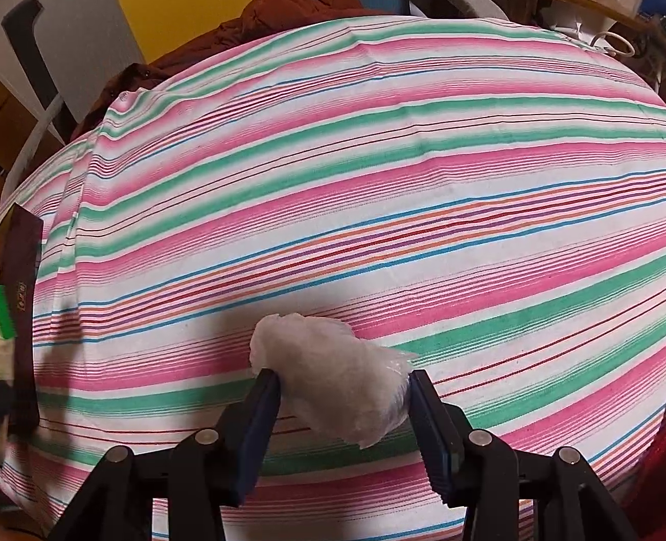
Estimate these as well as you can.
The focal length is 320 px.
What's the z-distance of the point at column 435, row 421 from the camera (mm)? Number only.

83

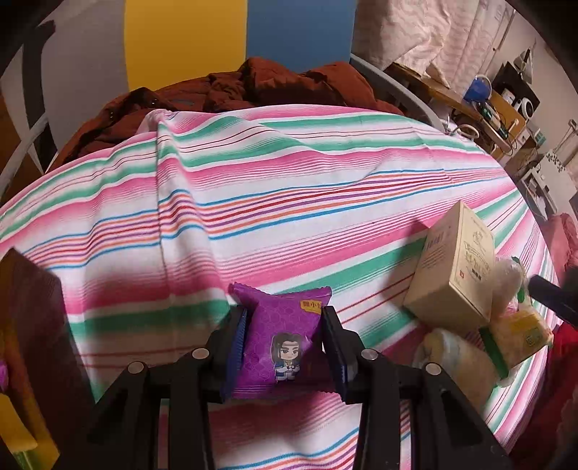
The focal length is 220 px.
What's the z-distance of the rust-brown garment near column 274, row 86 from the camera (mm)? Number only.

331

